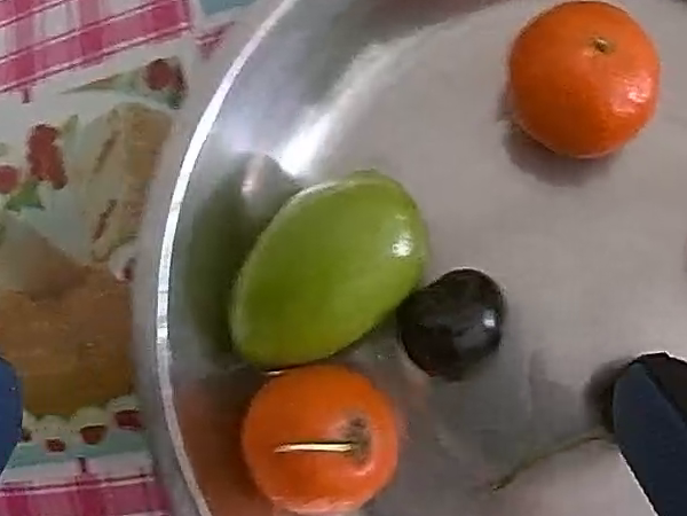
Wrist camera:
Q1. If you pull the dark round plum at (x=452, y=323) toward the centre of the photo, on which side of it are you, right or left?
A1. left

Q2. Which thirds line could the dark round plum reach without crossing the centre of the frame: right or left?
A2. right

